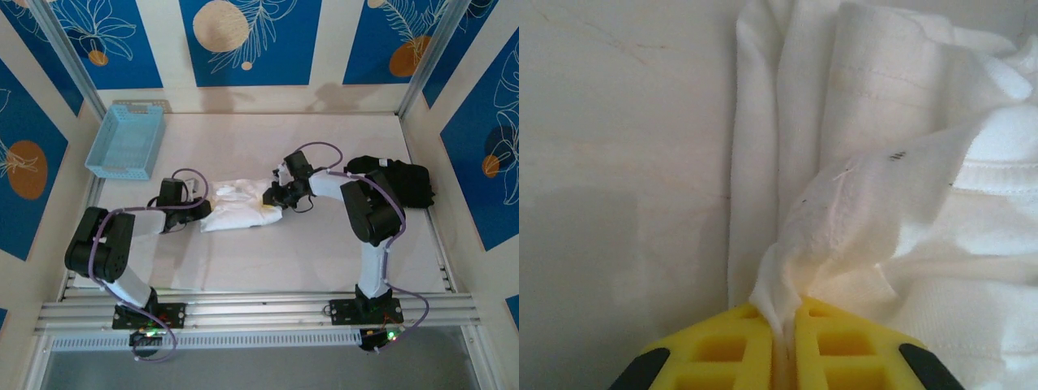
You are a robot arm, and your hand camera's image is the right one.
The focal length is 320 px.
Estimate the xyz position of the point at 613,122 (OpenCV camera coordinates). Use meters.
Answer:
(-0.042, -0.018, 0.081)

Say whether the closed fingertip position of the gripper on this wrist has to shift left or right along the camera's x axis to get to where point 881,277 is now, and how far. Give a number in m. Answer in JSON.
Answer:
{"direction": "right", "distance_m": 0.039}

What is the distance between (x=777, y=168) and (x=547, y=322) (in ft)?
0.25

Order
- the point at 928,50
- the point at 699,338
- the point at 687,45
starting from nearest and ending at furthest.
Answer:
the point at 699,338, the point at 687,45, the point at 928,50

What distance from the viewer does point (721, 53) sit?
0.325 feet

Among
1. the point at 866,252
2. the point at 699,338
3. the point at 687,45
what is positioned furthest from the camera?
the point at 866,252

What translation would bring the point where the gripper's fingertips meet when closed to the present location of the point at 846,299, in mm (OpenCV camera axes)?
(22, 2, 18)

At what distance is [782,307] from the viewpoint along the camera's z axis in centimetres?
7.8

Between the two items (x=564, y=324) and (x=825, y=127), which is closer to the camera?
(x=564, y=324)

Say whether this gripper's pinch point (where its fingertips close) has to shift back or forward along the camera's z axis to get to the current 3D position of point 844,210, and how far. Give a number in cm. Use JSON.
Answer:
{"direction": "forward", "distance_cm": 1.9}

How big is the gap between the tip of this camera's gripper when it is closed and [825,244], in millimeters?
25

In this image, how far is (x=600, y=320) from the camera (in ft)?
0.25

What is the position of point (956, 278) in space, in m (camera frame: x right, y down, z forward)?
(0.087, 0.041, 0.155)

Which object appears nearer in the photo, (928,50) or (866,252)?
(866,252)

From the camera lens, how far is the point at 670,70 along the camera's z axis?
90 mm

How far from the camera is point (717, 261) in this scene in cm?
9.2

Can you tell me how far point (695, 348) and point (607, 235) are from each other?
3.5 centimetres

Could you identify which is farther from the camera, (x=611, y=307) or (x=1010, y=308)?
(x=1010, y=308)

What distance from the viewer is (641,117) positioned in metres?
0.08

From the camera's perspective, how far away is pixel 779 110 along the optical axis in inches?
4.51

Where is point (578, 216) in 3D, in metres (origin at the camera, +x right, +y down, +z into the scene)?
(-0.047, 0.005, 0.075)

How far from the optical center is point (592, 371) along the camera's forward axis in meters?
0.07

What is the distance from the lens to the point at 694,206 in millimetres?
90

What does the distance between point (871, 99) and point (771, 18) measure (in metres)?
0.05

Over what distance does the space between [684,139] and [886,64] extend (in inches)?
3.94

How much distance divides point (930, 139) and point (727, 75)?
0.333ft
